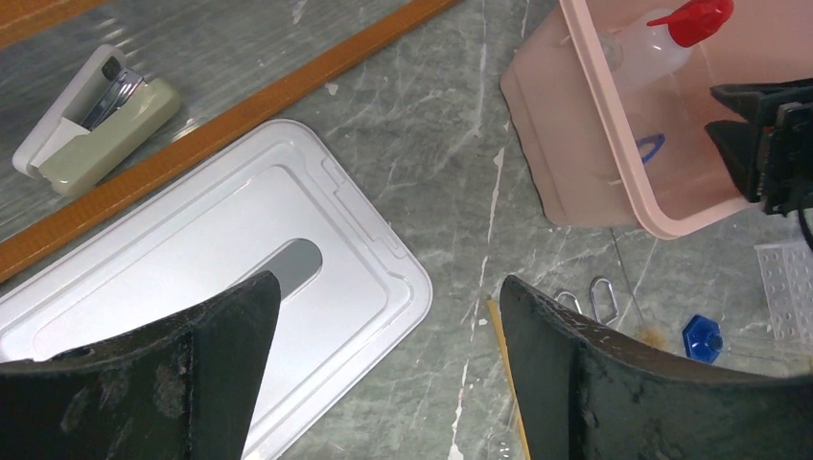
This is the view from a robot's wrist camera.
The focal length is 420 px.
Are the parallel jaws to the right of the white lid seen at (272, 195)? Return a boolean. Answer: true
In this gripper-camera view, which is closer to the fingertips: the pink plastic tub seen at (560, 93) or the bottle seen at (647, 50)? Answer: the pink plastic tub
Assess: does a 32 cm forward motion of the gripper take the fingertips past the white lid seen at (272, 195)? Return a boolean. Answer: true
